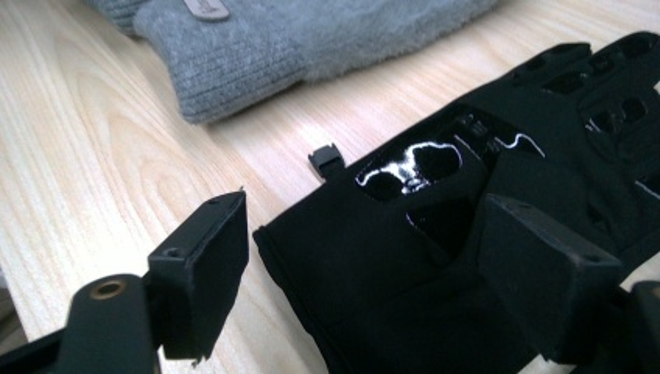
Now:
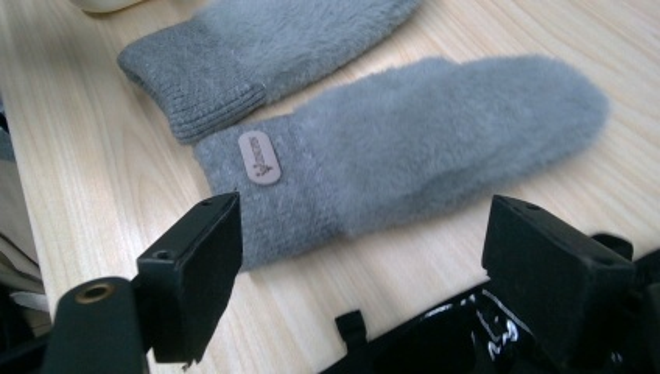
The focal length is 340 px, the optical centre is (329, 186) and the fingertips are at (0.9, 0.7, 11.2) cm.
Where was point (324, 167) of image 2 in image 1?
[275, 9]
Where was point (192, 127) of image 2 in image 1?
[128, 2]
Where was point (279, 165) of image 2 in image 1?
[226, 9]
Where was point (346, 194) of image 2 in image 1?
[300, 23]
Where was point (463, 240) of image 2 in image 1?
[431, 79]
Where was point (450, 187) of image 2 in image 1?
[407, 12]
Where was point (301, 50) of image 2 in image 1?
out of view
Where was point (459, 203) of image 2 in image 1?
[418, 36]
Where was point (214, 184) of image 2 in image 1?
[156, 31]
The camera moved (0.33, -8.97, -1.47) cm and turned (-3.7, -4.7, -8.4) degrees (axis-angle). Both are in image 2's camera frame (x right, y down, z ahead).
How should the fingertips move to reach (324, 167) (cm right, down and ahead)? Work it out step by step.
Match in image 1: (275, 9)
Lens distortion: small
Corrected for the turn = (275, 9) rotated by (3.7, 4.7, 8.4) degrees = (330, -23)
Parallax in y = -23 - 167 = -190 px
Pixels from centre = -23 - 186 = -209 px
Depth = (focal length · move down - pixels from centre · move ahead) / parallax = (340 · (-8.97) - (-209) · (-1.47)) / (-190) = (-3049.8 - 307.23) / (-190) = -3357.03 / (-190) = 17.7 cm
Right of the camera = (x - centre x) · depth / focal length = (324 - 329) · 17.7 / 340 = -0.3 cm
Down from the camera = (y - centre y) · depth / focal length = (167 - 186) · 17.7 / 340 = -1.0 cm
From the fingertips = (right, down, depth) - fingertips = (-0.3, -1.0, 17.7) - (0.9, 0.7, 11.2) = (-1.2, -1.7, 6.5) cm
Would the fingertips close on that exact spot? no
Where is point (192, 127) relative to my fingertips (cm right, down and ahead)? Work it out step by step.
Match in image 1: (128, 2)
Lens distortion: small
Corrected for the turn = (128, 2) rotated by (3.7, 4.7, 8.4) degrees = (187, -45)
Parallax in y = -45 - 127 = -172 px
Pixels from centre = -45 - 186 = -231 px
Depth = (focal length · move down - pixels from centre · move ahead) / parallax = (340 · (-8.97) - (-231) · (-1.47)) / (-172) = (-3049.8 - 339.57) / (-172) = -3389.37 / (-172) = 19.7 cm
Right of the camera = (x - centre x) · depth / focal length = (192 - 329) · 19.7 / 340 = -7.9 cm
Down from the camera = (y - centre y) · depth / focal length = (127 - 186) · 19.7 / 340 = -3.4 cm
From the fingertips = (right, down, depth) - fingertips = (-7.9, -3.4, 19.7) - (0.9, 0.7, 11.2) = (-8.8, -4.1, 8.5) cm
Would the fingertips close on that exact spot? no
